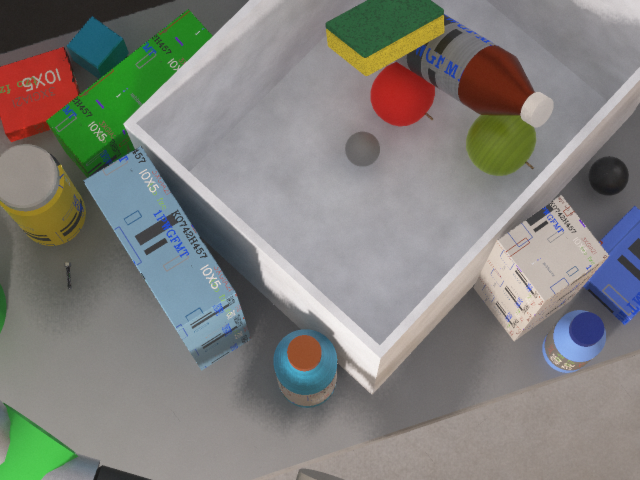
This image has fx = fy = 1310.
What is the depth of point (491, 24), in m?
1.382
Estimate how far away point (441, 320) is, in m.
1.306
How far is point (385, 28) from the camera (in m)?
1.208
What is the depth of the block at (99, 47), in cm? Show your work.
Real span ≈ 4.8 cm
Opposite edges: (83, 66), (113, 31)
Span in pixels = √((113 − 83)² + (66 − 31)²) = 46 px
Distance = focal length × real span ÷ span in pixels = 1310 × 4.8 ÷ 46 = 136.7 cm
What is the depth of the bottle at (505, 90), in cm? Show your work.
Real span ≈ 13.6 cm
Opposite edges: (429, 42), (548, 117)
Span in pixels = √((548 − 429)² + (117 − 42)²) = 141 px
Distance = focal length × real span ÷ span in pixels = 1310 × 13.6 ÷ 141 = 126.4 cm
